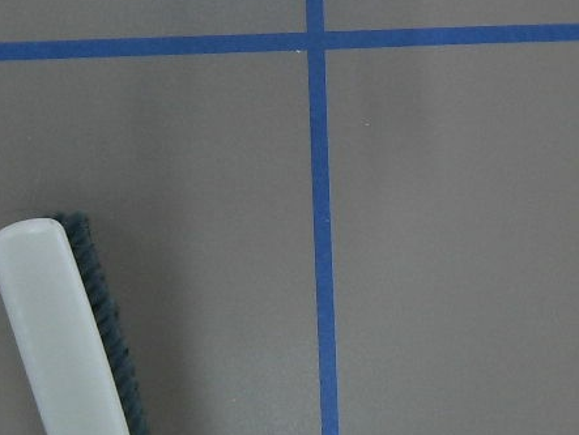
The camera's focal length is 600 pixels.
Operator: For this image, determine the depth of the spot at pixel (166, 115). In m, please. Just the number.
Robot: 0.343
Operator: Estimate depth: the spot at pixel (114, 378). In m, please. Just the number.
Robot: 0.331
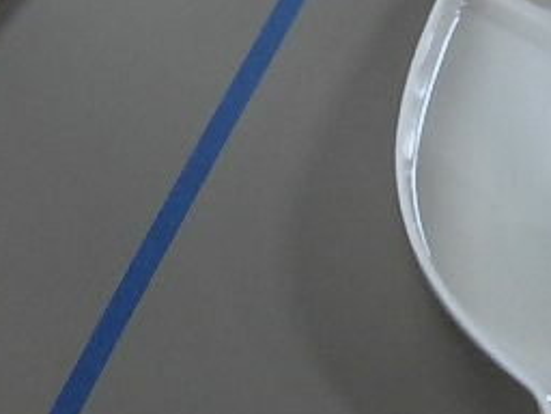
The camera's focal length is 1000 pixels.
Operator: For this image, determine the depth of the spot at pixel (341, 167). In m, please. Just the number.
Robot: 0.415
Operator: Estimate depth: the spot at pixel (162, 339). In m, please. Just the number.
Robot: 0.404
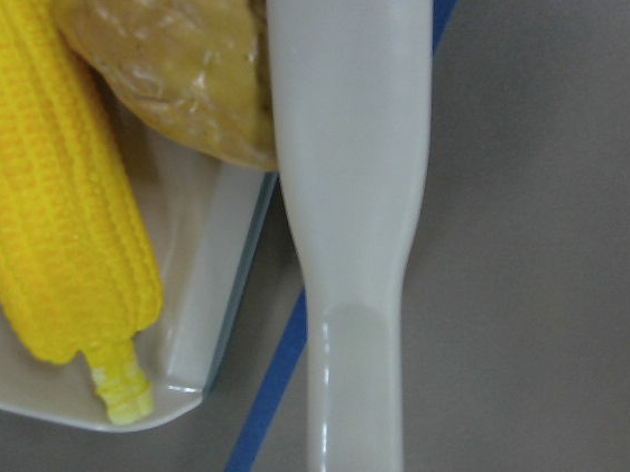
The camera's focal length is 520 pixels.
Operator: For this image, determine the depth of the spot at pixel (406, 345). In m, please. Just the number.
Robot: 0.209
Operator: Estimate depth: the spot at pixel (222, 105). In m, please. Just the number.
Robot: 0.140
